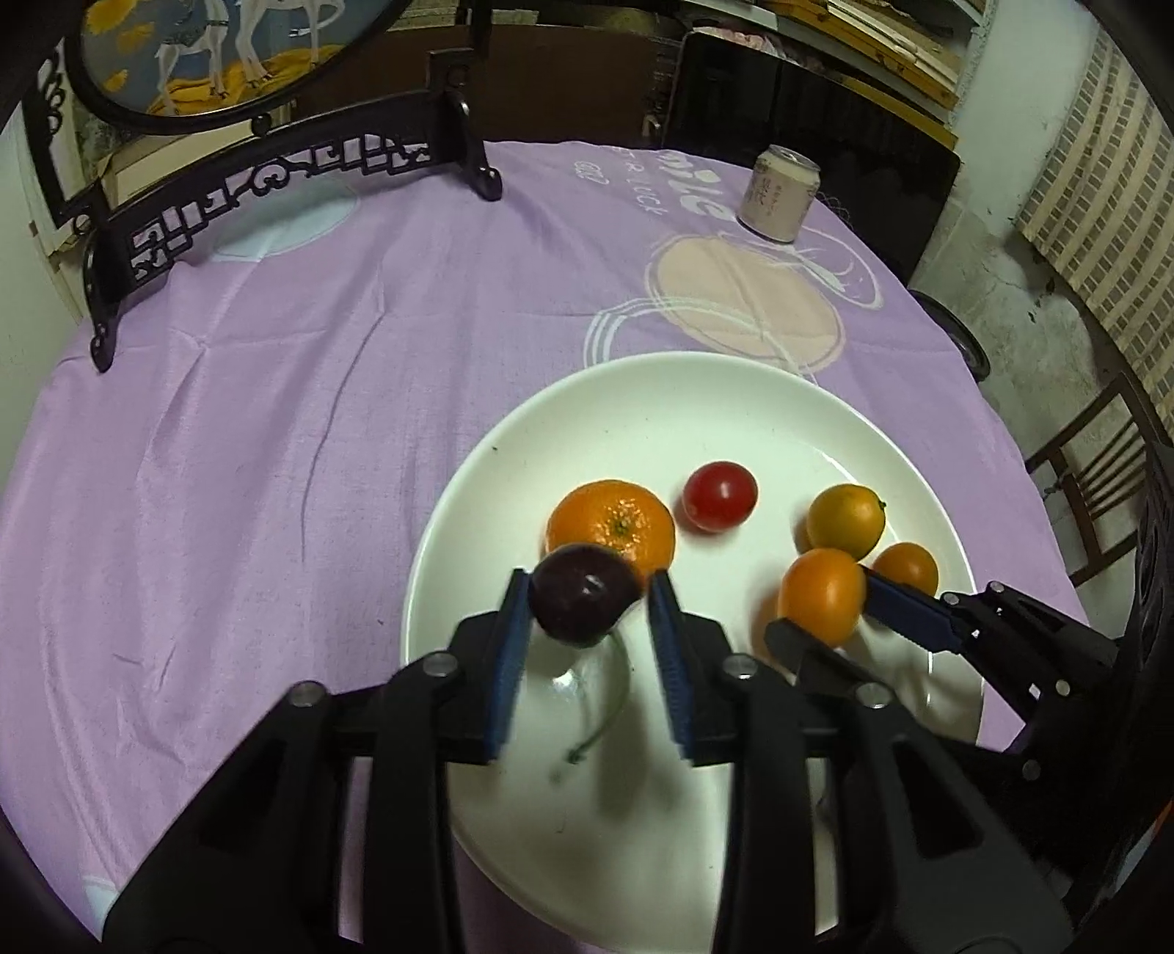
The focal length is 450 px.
Input: Is the red tomato at (719, 498) less wide than 7 cm?
Output: Yes
Input: hey, in this photo is the red tomato at (719, 498) on the left or right side of the purple cloth at (213, 518)?
Output: Right
Input: For a robot that picked up the purple cloth at (213, 518), which way would it carry it to reach the round white ceramic plate at (609, 846), left or right in the frame?
Output: Right
Input: Tell me whether the purple cloth at (213, 518) needs to go down or up in the image to reach the round white ceramic plate at (609, 846).
Output: Down
Input: Judging by the image, which way, down or up, should the round white ceramic plate at (609, 846) go to reach the red tomato at (719, 498)?
Output: Up
Input: Does sliding the red tomato at (719, 498) across to the round white ceramic plate at (609, 846) bring it closer to the camera or take it farther from the camera?
Output: Closer
